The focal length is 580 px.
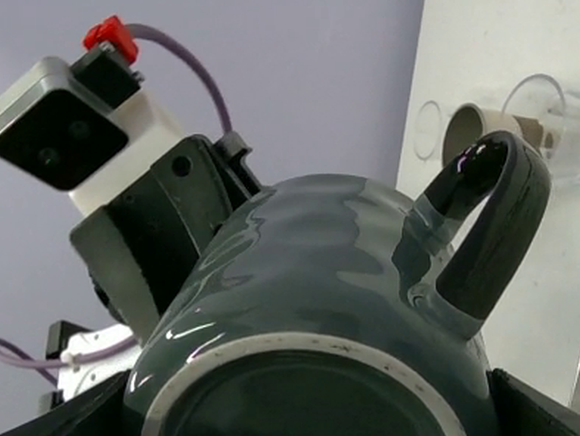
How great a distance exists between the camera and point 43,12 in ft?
2.464

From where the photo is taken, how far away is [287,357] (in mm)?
98

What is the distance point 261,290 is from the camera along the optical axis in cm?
10.4

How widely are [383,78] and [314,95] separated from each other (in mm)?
108

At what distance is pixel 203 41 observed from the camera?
0.804 metres

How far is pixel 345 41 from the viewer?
84.8 cm

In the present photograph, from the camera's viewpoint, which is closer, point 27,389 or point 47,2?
point 47,2

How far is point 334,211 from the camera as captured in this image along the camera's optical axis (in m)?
0.135

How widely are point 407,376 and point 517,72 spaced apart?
568mm

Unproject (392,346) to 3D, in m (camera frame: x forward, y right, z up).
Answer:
(0.095, 0.017, -0.022)

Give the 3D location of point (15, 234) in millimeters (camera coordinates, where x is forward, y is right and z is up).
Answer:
(807, -375, -24)

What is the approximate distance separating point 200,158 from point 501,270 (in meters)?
0.143

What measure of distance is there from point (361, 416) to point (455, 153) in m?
0.495

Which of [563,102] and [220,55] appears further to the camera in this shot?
[220,55]

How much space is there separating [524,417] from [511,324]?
0.515m

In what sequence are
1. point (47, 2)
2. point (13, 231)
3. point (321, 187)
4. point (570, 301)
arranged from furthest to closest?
point (13, 231)
point (47, 2)
point (570, 301)
point (321, 187)

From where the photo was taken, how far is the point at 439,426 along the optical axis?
0.097 meters

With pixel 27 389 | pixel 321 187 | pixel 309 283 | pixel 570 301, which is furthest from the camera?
pixel 27 389

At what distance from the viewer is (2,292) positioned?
822mm

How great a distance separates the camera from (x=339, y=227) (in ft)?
0.413

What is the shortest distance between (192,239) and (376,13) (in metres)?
0.704

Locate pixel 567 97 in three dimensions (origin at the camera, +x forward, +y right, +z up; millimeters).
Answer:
(511, 246, 106)

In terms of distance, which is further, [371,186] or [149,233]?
[149,233]
